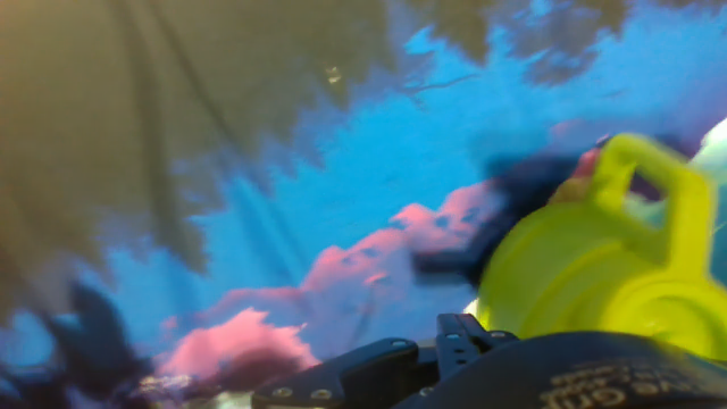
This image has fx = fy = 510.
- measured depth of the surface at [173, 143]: 404 millimetres
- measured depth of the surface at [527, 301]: 307 millimetres
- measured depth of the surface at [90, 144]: 409 millimetres
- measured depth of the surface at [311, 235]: 415 millimetres
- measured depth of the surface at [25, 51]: 396 millimetres
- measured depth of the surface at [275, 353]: 439 millimetres
